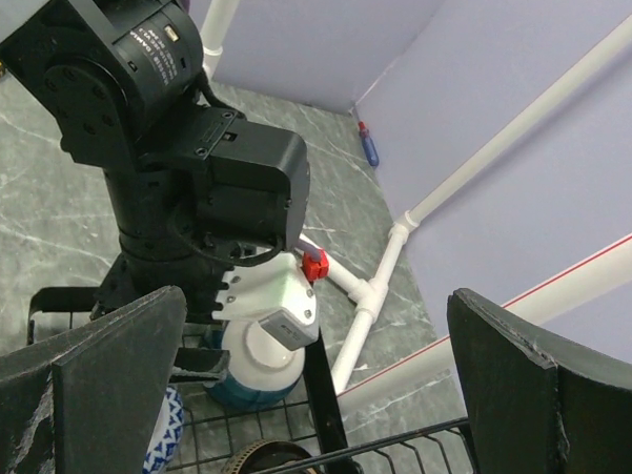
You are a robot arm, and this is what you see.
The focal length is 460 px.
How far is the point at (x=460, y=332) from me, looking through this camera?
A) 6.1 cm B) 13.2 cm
B) 13.2 cm
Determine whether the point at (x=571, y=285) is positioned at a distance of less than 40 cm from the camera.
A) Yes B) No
A) Yes
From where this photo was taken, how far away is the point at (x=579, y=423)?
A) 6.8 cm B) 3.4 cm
A) 6.8 cm
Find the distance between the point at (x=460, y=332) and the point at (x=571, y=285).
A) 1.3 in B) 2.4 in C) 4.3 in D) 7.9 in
D) 7.9 in
